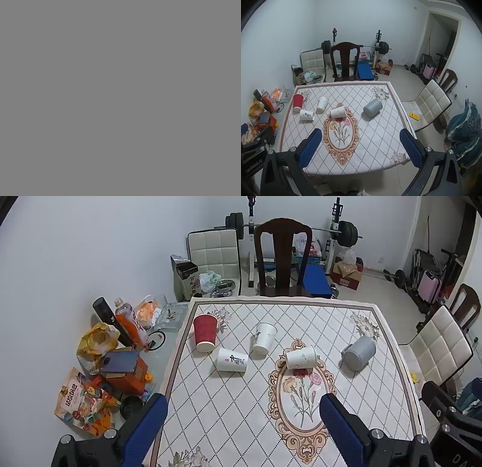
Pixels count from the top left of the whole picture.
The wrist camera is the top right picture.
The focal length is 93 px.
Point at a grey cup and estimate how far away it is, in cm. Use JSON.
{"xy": [372, 108], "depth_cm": 54.5}
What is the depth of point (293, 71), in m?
0.939
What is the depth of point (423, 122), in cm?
91.7
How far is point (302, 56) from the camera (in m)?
1.112
